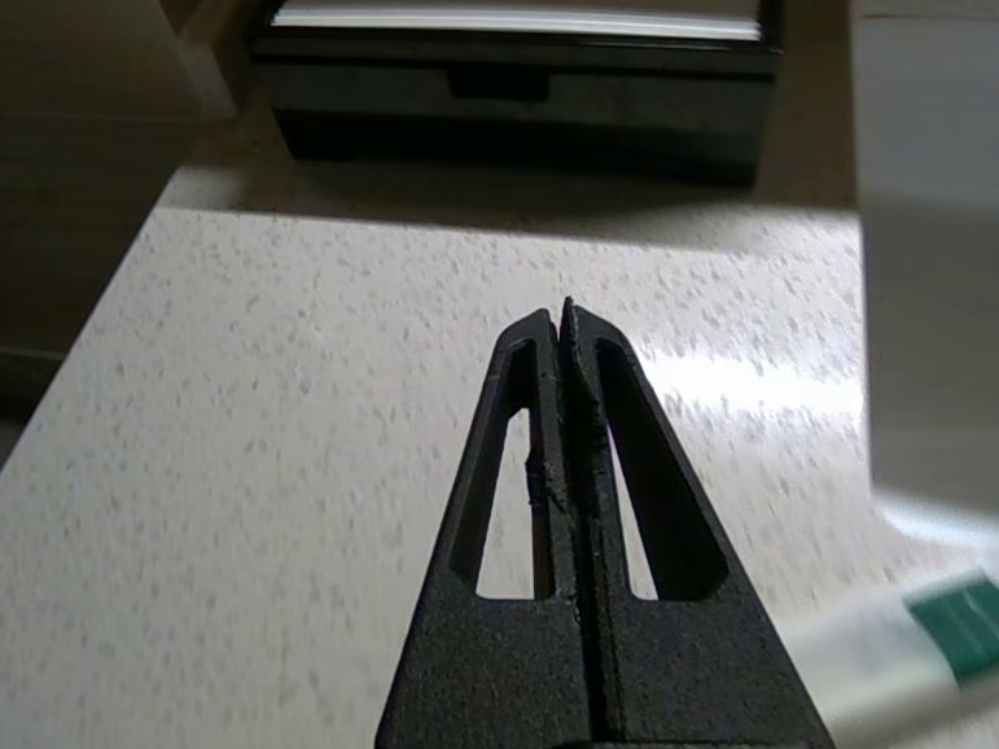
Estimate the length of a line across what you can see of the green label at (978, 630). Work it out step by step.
Real span ≈ 2.4 cm
Endpoints: (960, 586), (994, 669)
Span in pixels = √((994 - 960)² + (669 - 586)²) = 90 px
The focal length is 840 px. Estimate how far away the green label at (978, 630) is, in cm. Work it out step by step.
Depth = focal length · real span / span in pixels = 840 · 2.4 / 90 = 22.4 cm
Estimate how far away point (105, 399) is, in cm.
33.6
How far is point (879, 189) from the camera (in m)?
0.499
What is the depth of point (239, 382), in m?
0.332
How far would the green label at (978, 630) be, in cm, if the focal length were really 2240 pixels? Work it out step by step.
Depth = focal length · real span / span in pixels = 2240 · 2.4 / 90 = 59.7 cm
